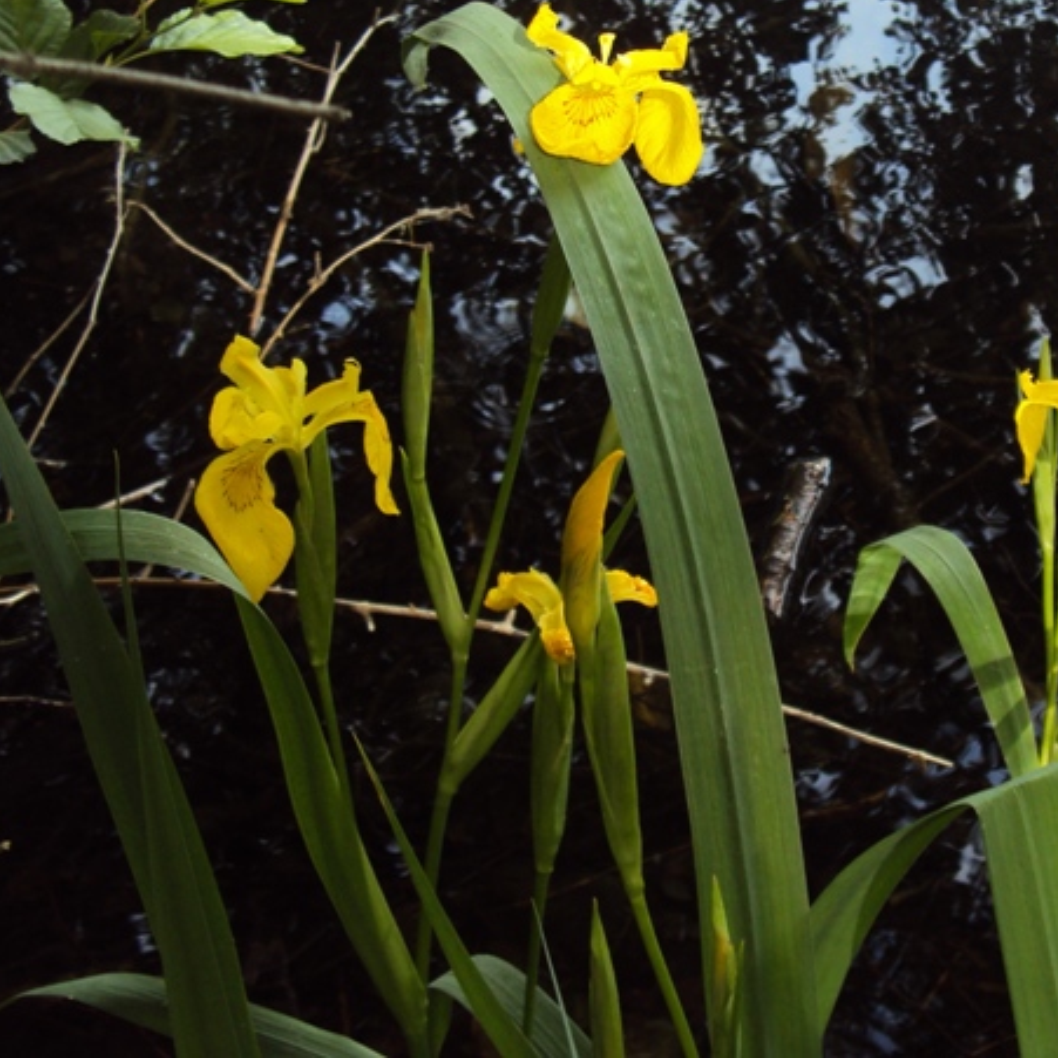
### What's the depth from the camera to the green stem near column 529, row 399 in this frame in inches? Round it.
30 inches.

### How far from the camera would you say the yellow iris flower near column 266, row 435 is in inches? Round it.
Around 30 inches.

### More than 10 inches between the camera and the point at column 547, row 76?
Yes.

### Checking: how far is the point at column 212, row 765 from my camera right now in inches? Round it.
Roughly 45 inches from the viewpoint.

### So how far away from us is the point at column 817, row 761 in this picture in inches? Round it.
Around 45 inches.

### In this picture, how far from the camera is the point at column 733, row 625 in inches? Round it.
Looks like 29 inches.

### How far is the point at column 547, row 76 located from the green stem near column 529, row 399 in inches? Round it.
Looks like 4 inches.

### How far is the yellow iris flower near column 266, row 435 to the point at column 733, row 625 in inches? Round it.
It's about 7 inches.

